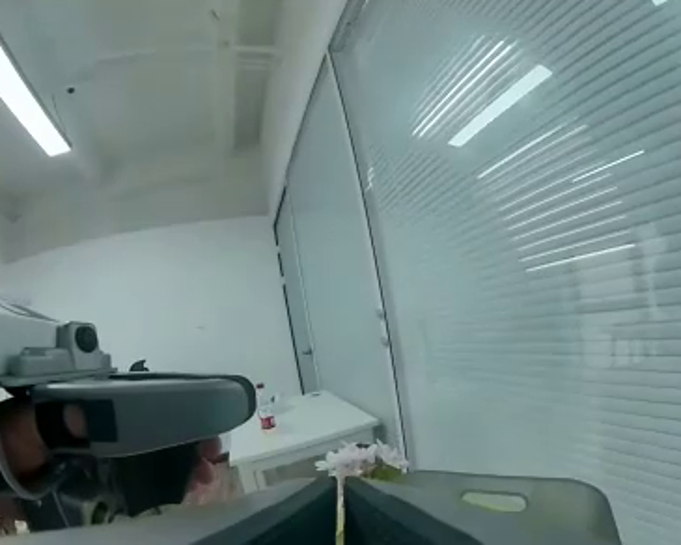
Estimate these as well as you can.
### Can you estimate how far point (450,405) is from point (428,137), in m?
0.702

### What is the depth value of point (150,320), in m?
2.537

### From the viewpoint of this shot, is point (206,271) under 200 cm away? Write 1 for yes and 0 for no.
0

